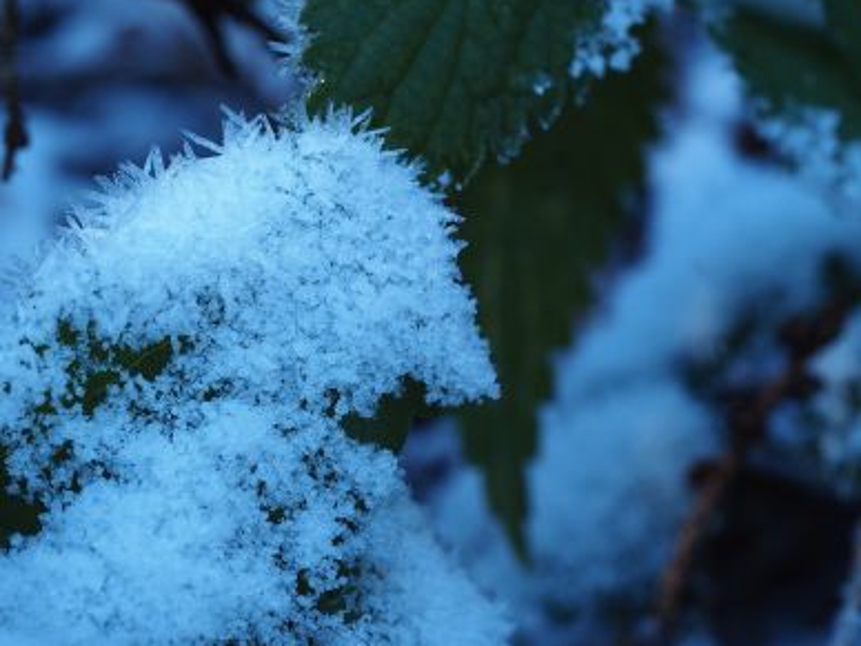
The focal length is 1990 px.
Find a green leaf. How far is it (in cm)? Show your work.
Pixel: (549, 260)
Edges: (500, 518), (646, 47)
Apparent size = √((646 − 500)² + (518 − 47)²) = 493 px
Real size ≈ 5.5 cm
Depth = focal length × real size ÷ apparent size = 1990 × 5.5 ÷ 493 = 22.2 cm
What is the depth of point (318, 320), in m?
0.154
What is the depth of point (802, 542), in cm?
24.9
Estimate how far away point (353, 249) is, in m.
0.155
